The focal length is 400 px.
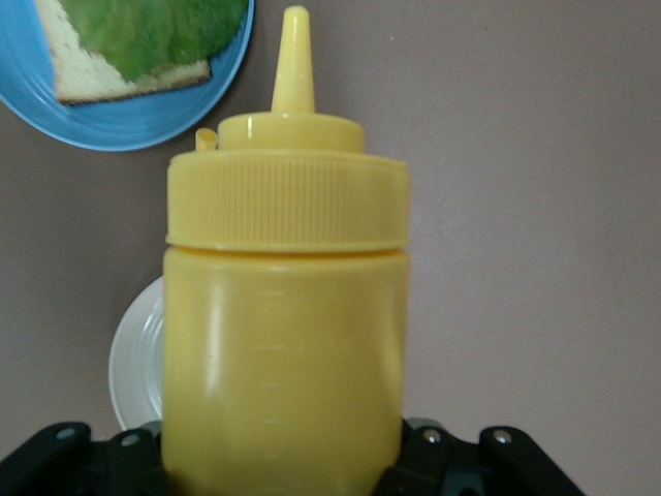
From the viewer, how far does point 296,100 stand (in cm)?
9.3

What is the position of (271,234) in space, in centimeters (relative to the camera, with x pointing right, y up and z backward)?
(-1.2, 0.3, -7.7)

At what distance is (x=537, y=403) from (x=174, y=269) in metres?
0.324

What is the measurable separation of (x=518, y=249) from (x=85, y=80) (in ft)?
1.085

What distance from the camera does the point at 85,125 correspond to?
0.929ft

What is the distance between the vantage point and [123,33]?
253 mm

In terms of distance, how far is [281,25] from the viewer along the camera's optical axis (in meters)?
0.275

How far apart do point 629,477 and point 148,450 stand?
1.273 feet

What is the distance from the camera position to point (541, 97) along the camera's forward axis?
0.277 m

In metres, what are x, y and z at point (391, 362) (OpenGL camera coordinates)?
(0.016, -0.031, -0.111)

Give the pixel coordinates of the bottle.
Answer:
(284, 310)

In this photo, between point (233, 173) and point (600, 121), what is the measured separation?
0.298 meters

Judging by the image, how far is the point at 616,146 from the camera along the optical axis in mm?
281

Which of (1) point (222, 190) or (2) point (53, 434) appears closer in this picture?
(1) point (222, 190)

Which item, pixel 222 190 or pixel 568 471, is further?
pixel 568 471

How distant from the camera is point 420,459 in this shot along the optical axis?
100 mm

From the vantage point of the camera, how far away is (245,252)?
0.080 meters

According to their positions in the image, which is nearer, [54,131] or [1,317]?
[54,131]
